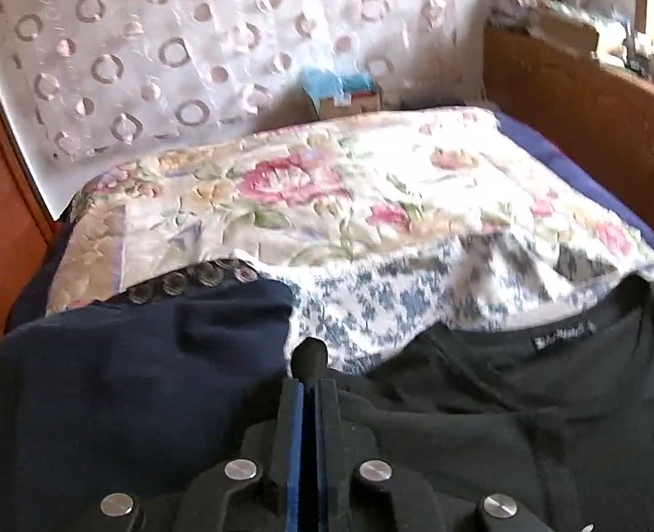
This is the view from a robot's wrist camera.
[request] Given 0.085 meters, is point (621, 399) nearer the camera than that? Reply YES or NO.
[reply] NO
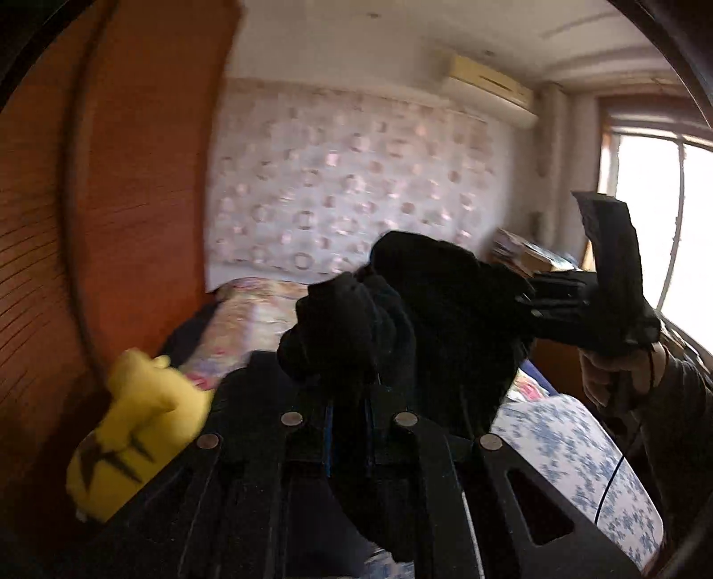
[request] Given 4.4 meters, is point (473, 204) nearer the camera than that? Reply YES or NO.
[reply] YES
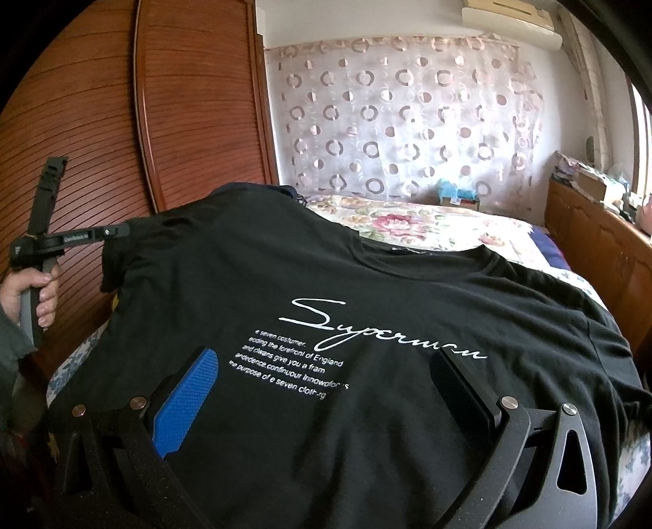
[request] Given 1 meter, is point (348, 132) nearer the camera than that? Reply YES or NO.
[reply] NO
